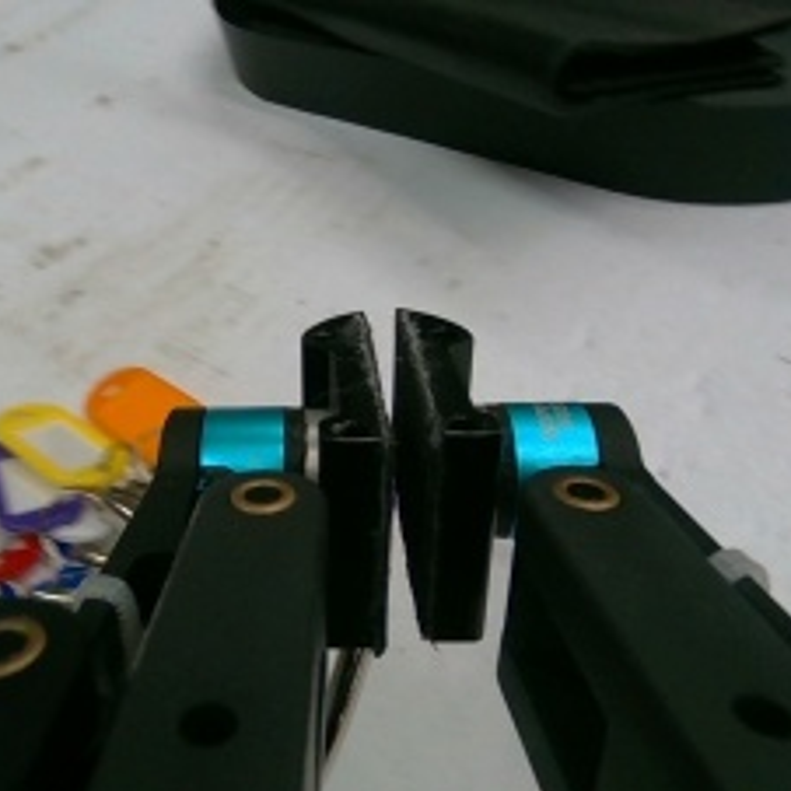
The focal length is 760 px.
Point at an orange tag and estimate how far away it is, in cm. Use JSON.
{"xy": [138, 400], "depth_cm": 20.9}
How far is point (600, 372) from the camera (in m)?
0.18
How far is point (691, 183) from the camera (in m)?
0.21
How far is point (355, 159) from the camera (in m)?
0.27
